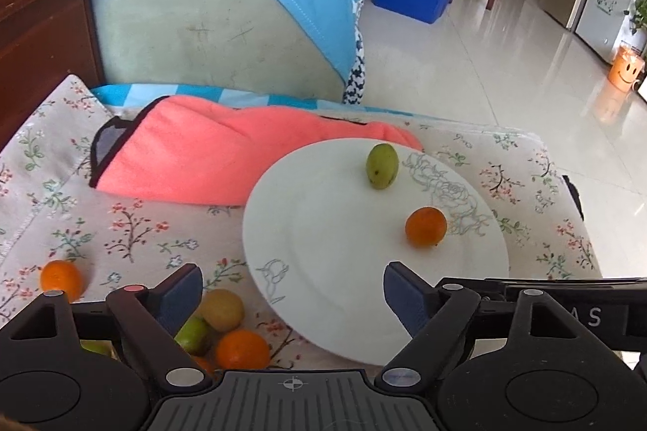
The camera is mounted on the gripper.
**Suppose the small green fruit at (383, 158) and the small orange fruit at (58, 275) were aligned directly in front of the lens, one behind the other. Which would be hidden, the small green fruit at (383, 158) or the small orange fruit at (58, 275)?**
The small green fruit.

**In a NumPy image array indexed as img[row, col] with row 0 at the top, is the row index of the small green fruit at (383, 158) smaller than that of the small orange fruit at (58, 275)?**
Yes.

**Does `assert z(the small green fruit at (383, 158)) <= z(the small orange fruit at (58, 275))` pass, with z the distance along the camera's optical axis?**
No.

**After a horizontal mirror of the image, is the small orange fruit at (58, 275) found to the left or right of the small green fruit at (383, 158)?**
Right.

**If the camera image is displayed rotated a half-turn, which side, left or right, would the small green fruit at (383, 158) be on relative to the small orange fruit at (58, 275)?**
Left.

